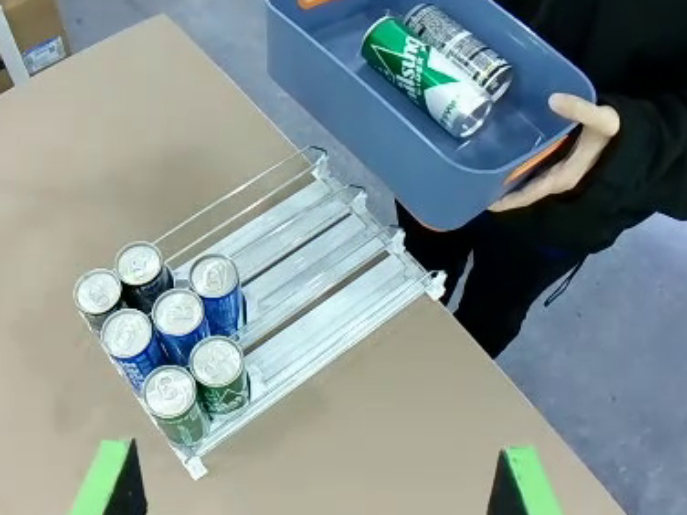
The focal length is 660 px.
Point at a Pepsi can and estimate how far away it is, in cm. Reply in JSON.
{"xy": [179, 315], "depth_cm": 63.8}
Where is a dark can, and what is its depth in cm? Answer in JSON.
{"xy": [216, 362], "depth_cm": 61.8}
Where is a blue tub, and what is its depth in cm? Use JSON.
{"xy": [446, 179], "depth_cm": 50.8}
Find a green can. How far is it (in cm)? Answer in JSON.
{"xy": [430, 79], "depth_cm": 57.3}
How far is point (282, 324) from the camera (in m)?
0.788
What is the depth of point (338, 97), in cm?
56.8
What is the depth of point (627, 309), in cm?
183.0
